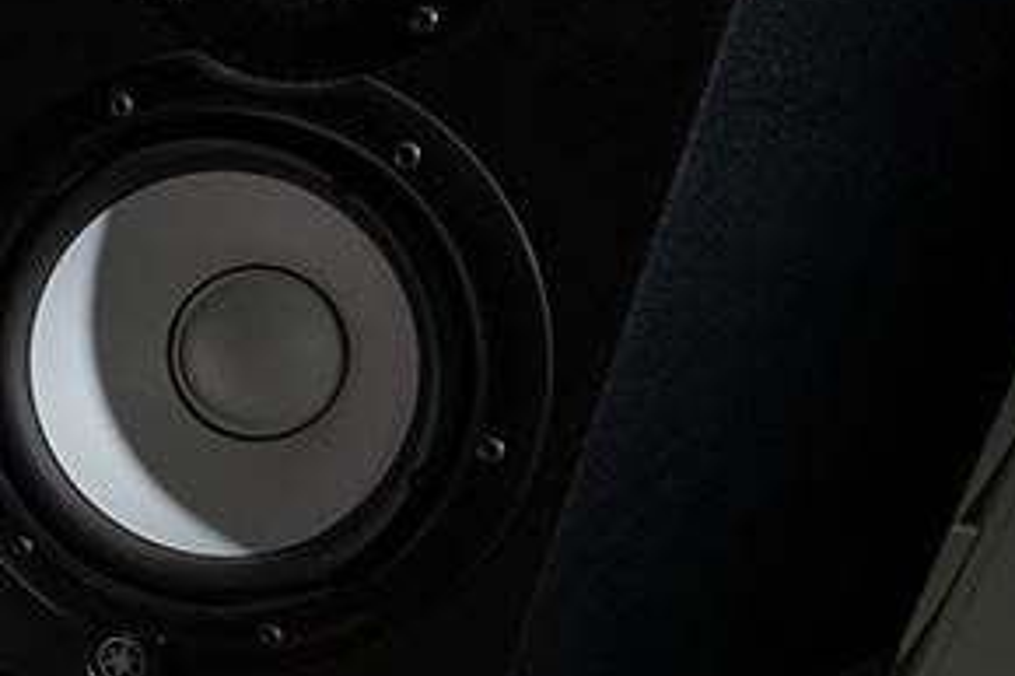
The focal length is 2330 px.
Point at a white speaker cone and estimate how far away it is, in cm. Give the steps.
Pixel: (225, 362)
Edges: (64, 253), (383, 474)
Size in the image = sqrt((383 - 64)^2 + (474 - 253)^2) = 388 px
Physical size ≈ 9.2 cm
Depth = focal length * physical size / size in the image = 2330 * 9.2 / 388 = 55.2 cm
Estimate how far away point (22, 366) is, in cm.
55.2
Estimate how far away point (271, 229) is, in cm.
53.7
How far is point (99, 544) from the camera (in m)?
0.557
